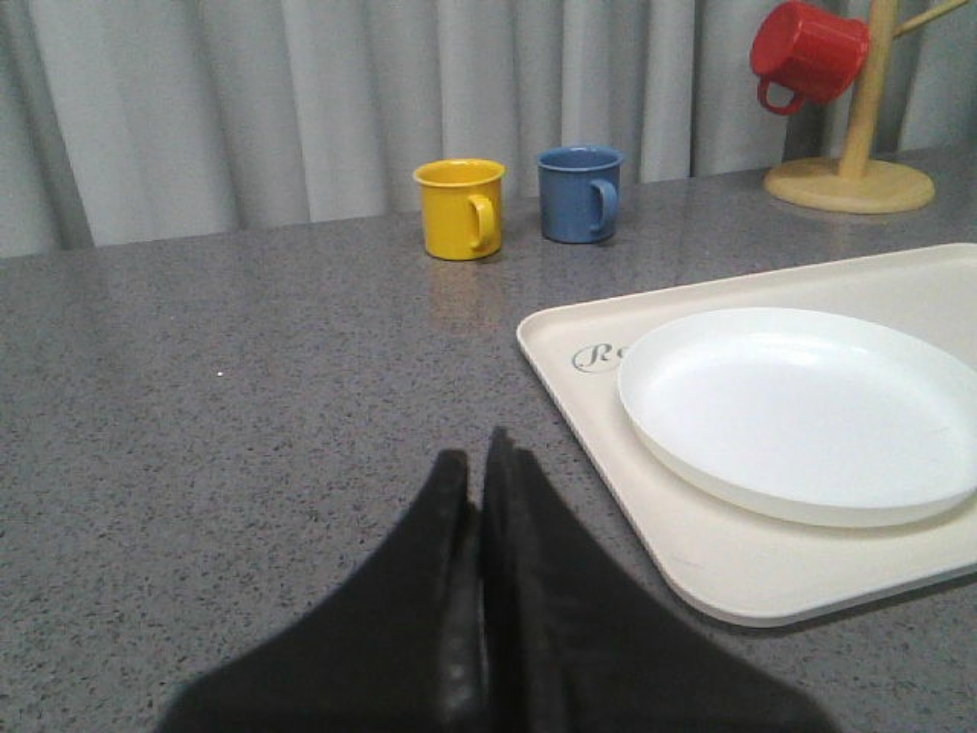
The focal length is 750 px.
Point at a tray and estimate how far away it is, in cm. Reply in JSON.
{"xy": [748, 568], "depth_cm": 31.1}
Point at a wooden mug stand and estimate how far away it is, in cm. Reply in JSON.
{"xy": [857, 184], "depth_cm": 72.6}
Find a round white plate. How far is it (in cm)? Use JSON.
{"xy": [802, 416], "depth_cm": 40.2}
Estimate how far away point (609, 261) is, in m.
0.617
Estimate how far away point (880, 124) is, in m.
0.844
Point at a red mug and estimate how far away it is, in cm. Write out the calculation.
Location: (809, 49)
Endpoints: (753, 46), (854, 78)
Span in the image = √((854 - 753)² + (78 - 46)²) = 106 px
Real span ≈ 9.3 cm
Depth = focal length × real span / span in the image = 750 × 9.3 / 106 = 65.8 cm
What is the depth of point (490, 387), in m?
0.449
